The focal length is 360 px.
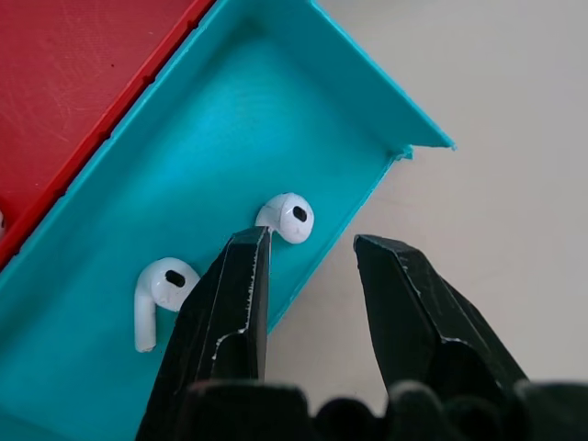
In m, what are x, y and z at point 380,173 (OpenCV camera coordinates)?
(0.036, -0.018, 0.143)

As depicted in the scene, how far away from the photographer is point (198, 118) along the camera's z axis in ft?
0.415

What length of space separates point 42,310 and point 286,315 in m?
0.079

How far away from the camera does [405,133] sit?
0.131m

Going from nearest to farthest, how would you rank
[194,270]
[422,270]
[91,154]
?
[422,270] < [91,154] < [194,270]

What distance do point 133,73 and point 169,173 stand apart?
0.034 m

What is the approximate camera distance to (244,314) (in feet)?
0.206

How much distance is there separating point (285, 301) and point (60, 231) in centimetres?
7.4

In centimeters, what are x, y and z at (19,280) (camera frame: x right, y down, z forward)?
(-7.4, 1.7, 9.9)

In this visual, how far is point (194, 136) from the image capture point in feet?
0.415

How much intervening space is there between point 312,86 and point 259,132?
0.087 feet

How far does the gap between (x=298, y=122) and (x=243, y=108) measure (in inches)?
0.82

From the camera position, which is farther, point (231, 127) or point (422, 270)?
point (231, 127)

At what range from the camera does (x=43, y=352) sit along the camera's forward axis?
0.380 ft

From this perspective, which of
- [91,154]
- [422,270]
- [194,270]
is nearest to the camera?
[422,270]

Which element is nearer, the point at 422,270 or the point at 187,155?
the point at 422,270

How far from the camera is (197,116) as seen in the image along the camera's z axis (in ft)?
0.414

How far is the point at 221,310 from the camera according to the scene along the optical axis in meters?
0.064

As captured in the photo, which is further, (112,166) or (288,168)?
(288,168)

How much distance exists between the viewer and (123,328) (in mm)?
122

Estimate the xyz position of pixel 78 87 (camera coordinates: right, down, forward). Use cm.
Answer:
(-6.6, -4.1, 11.2)

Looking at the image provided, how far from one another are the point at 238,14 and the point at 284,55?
0.022m

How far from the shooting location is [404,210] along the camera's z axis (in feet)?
0.471
